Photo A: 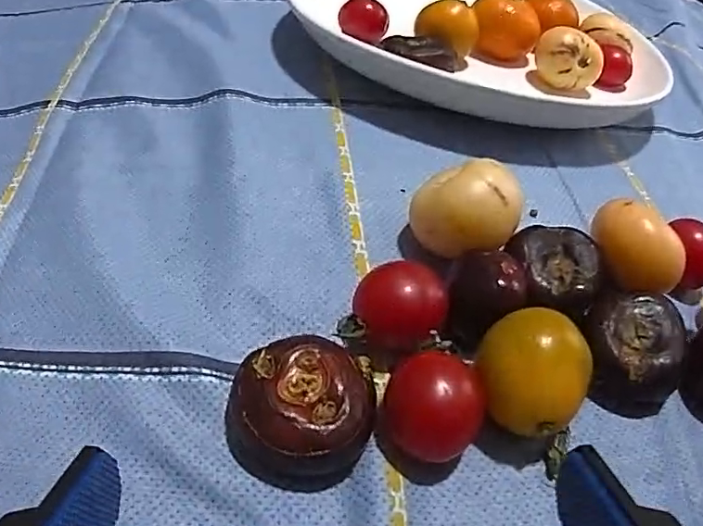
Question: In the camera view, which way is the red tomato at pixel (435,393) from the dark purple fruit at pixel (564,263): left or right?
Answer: Left

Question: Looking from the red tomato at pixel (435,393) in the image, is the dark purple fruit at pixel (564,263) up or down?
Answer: Up

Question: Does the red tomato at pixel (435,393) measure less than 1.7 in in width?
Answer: Yes

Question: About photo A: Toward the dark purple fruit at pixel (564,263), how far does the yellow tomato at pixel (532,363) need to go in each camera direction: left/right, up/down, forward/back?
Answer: Right: 1.1 in, up: 1.2 in, forward: 1.7 in

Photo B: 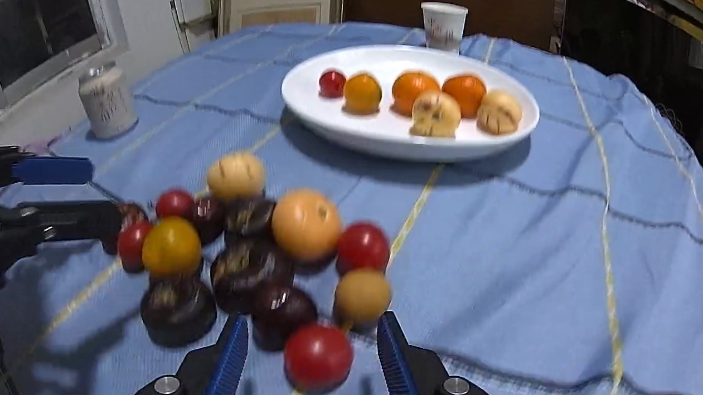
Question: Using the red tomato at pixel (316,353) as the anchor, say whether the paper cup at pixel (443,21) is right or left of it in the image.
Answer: Right

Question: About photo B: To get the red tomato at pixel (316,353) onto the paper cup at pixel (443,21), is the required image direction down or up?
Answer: Up

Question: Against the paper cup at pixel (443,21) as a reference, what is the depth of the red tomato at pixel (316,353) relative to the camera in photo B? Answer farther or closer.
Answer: Closer

